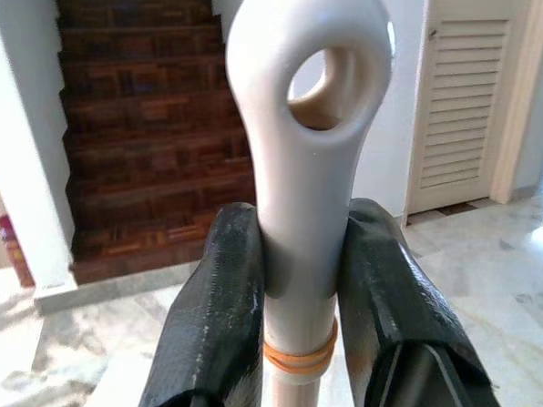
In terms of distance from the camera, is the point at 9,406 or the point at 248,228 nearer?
the point at 248,228

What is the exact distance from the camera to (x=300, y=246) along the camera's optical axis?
3.09 inches

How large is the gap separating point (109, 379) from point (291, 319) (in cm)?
108.7

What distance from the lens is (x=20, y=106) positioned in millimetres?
1012

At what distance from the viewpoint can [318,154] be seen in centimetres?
6.7

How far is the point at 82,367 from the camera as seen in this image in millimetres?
1027

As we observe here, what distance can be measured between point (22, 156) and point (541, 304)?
1.62 m

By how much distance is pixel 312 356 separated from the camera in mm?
109

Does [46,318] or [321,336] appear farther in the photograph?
[46,318]

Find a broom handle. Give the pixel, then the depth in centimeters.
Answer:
(305, 167), 6.8 centimeters

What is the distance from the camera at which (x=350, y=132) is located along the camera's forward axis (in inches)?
2.85

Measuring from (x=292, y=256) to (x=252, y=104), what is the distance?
0.03m

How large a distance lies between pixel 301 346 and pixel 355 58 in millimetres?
74

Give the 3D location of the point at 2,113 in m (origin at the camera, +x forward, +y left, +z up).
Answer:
(0.999, 0.728, 0.244)

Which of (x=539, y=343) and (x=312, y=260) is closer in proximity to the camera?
(x=312, y=260)

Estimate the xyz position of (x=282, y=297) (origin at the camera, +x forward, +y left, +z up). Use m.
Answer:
(0.088, -0.003, -0.022)

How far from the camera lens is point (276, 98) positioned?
0.06 m

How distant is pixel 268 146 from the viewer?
0.07 m
